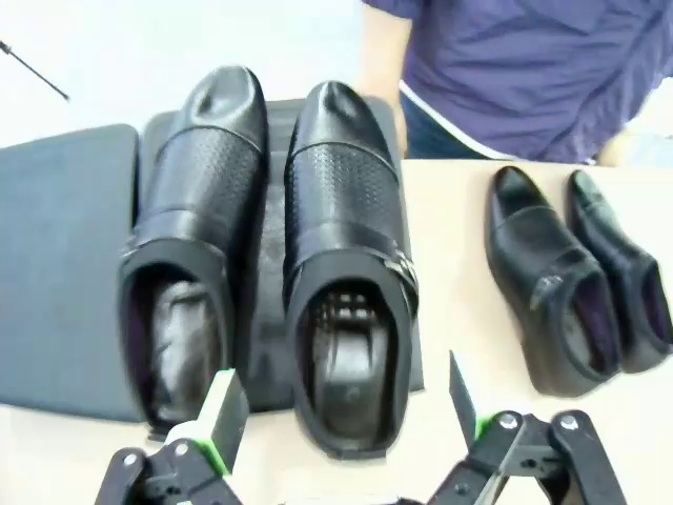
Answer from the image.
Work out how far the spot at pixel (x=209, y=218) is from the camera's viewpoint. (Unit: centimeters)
approx. 20.3 cm
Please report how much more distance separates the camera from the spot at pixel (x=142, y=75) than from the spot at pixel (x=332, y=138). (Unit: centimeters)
approx. 102.5 cm
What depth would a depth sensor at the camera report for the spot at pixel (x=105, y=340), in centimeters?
approx. 25.5 cm
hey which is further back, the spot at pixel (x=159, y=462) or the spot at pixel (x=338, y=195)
the spot at pixel (x=338, y=195)
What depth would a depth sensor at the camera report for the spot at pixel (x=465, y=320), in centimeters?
approx. 37.3 cm
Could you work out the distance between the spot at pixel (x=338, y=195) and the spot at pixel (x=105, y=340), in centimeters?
approx. 21.2 cm
